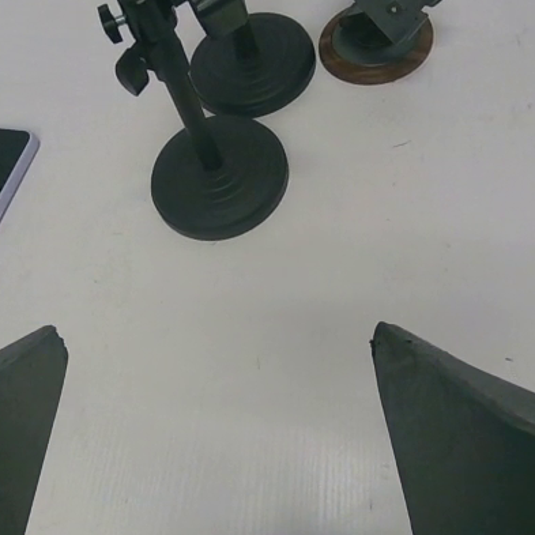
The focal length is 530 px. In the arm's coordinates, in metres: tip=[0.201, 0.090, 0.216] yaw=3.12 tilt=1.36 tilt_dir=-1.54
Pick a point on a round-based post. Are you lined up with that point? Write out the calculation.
Round-based post: at (251, 72)
Spot straight below the gripper: (304, 447)
Error right in the image ≈ -0.022 m
Error up in the image ≈ 0.304 m
Image right, in the arm's axes = (cos(yaw), sin(yaw)) = (cos(3.12), sin(3.12)) = (-1.000, 0.022)
Image up, in the arm's axes = (-sin(yaw), cos(yaw)) = (-0.022, -1.000)
Move = error right × image right + error up × image up = -0.022 × (-1.000, 0.022) + 0.304 × (-0.022, -1.000) = (0.015, -0.304) m
Goal = tip + move = (0.201, 0.090) + (0.015, -0.304) = (0.216, -0.214) m
Length of the move = √(0.015² + (-0.304)²) = 0.304 m
Lined up (within 0.02 m)? 0.304 ≥ 0.02, so no
